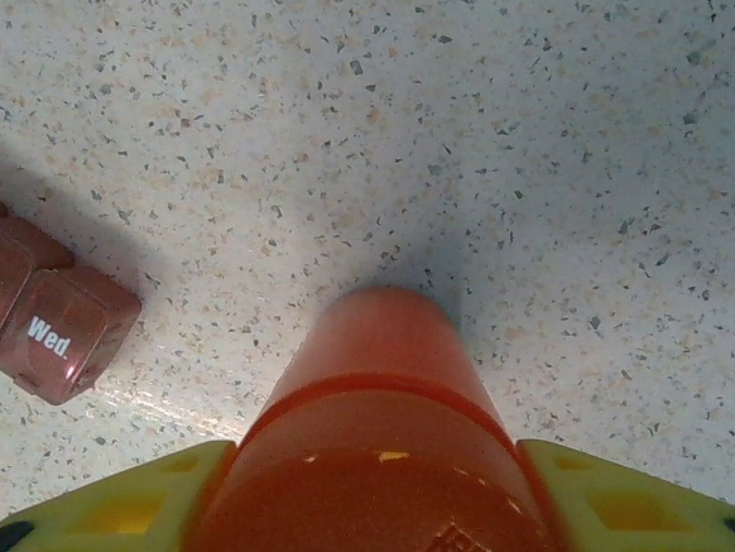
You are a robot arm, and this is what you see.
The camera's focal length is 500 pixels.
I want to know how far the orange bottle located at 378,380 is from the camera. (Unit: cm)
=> approx. 7.8 cm
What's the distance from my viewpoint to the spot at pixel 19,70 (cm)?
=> approx. 16.5 cm
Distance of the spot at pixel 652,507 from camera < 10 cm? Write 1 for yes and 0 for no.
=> 1
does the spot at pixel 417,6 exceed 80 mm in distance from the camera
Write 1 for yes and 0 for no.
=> 1
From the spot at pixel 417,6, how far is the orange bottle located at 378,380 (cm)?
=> approx. 12.4 cm
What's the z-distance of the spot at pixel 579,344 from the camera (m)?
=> approx. 0.162 m
